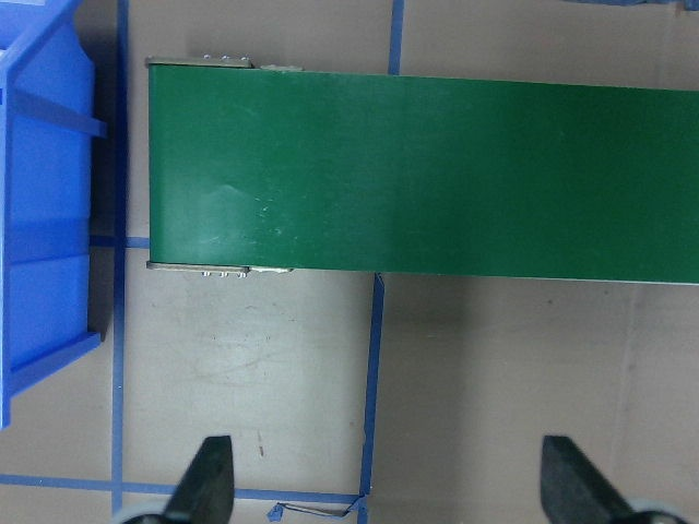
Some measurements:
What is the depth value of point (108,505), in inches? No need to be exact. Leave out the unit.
19
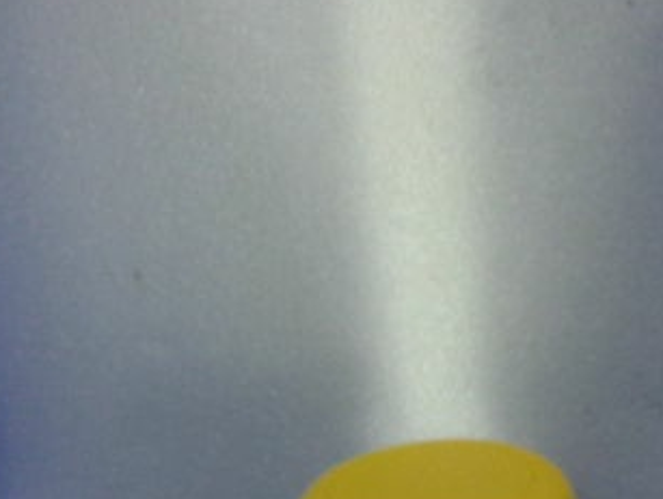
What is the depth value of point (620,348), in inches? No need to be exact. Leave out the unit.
7
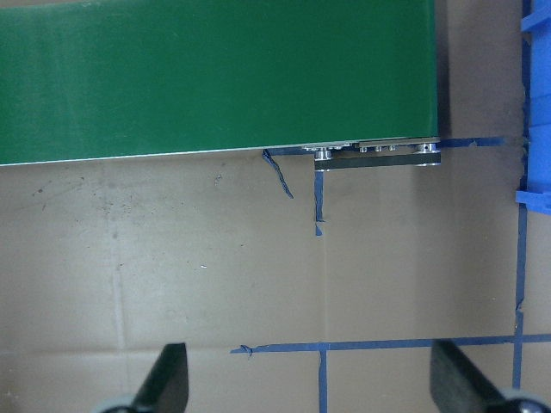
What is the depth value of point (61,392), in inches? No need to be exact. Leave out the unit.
20
